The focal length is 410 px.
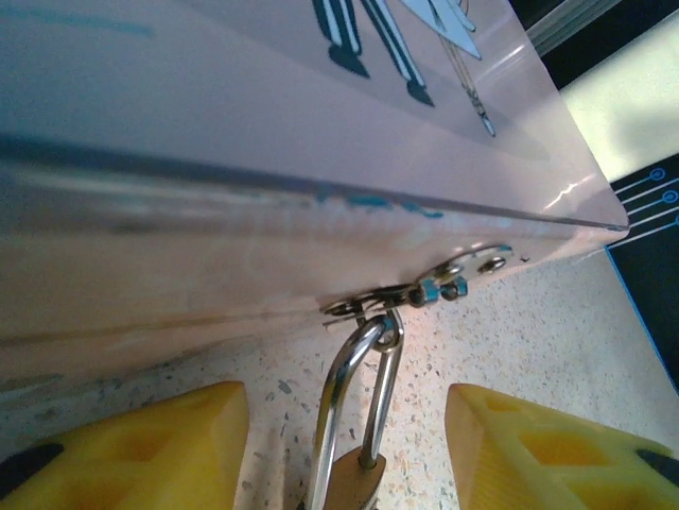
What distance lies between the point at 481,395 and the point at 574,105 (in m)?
0.48

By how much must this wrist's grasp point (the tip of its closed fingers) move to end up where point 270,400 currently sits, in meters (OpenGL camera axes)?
(-0.021, -0.007, -0.025)

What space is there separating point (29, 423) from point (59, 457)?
27 millimetres

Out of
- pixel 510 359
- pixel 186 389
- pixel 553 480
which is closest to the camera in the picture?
pixel 553 480

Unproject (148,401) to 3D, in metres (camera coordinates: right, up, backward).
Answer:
(-0.045, -0.034, -0.096)

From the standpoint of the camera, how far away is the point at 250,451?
0.353ft

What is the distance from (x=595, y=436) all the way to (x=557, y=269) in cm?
33.7

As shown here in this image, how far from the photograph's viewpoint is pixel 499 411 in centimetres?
7.5

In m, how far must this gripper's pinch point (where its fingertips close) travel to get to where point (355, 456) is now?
0.04

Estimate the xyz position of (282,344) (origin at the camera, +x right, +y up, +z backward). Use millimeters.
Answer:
(-18, -28, -129)

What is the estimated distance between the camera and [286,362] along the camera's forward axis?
0.13 m

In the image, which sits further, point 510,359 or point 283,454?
point 510,359

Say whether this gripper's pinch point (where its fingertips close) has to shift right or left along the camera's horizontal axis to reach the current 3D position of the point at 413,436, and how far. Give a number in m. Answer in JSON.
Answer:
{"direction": "right", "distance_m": 0.026}

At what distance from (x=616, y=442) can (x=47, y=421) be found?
0.340 ft

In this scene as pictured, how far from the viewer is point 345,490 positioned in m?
0.12

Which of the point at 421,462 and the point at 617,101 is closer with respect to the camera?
the point at 421,462

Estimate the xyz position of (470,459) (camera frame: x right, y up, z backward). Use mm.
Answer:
(25, -39, -77)

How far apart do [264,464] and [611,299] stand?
48.9cm

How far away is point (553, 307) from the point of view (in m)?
0.32

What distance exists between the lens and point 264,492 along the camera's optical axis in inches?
4.16

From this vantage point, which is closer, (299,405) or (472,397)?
(472,397)

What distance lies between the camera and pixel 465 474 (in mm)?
80

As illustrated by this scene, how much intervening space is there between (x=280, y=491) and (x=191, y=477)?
0.05 meters

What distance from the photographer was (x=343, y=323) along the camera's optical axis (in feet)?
0.49

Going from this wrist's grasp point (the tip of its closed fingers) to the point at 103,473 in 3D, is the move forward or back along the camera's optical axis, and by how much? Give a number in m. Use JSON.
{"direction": "back", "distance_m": 0.036}

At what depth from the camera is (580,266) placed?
42.9cm

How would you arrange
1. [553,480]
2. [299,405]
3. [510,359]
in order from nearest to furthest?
[553,480], [299,405], [510,359]
